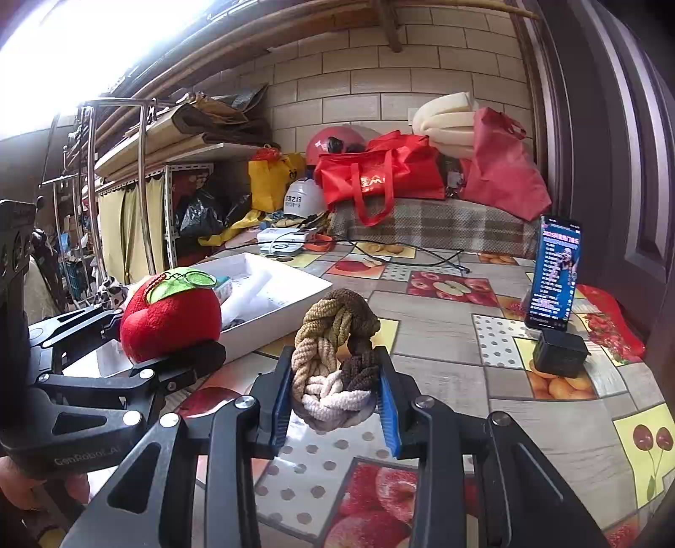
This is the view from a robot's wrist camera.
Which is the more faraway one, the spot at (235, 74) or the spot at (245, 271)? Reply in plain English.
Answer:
The spot at (235, 74) is the farther one.
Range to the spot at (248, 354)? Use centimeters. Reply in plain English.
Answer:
Maybe 27.3 centimetres.
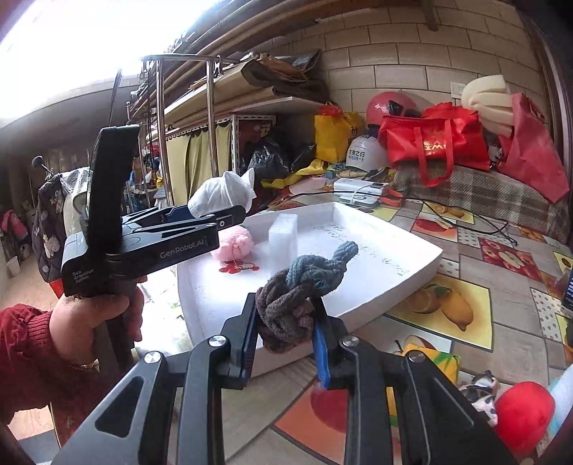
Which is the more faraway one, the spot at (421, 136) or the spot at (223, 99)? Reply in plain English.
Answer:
The spot at (223, 99) is the farther one.
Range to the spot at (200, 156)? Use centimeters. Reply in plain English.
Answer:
Maybe 126.5 centimetres.
